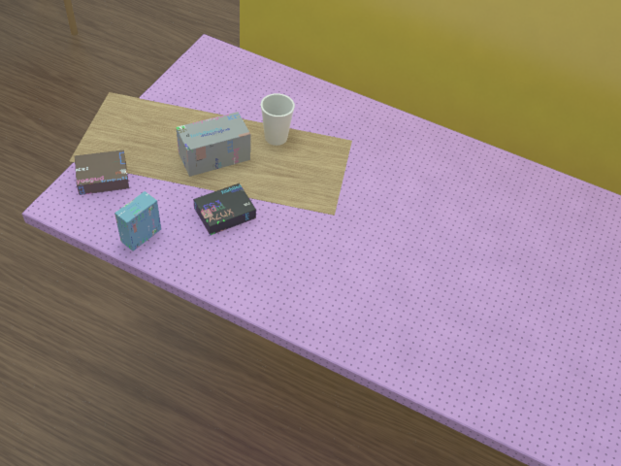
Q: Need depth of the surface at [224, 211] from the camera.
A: Around 1.28 metres.
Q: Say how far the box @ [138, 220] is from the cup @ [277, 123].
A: Around 0.34 metres.
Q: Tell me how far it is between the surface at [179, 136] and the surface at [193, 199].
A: Around 0.13 metres.
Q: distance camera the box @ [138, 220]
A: Around 1.20 metres.
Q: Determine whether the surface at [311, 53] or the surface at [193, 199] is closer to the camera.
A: The surface at [193, 199].
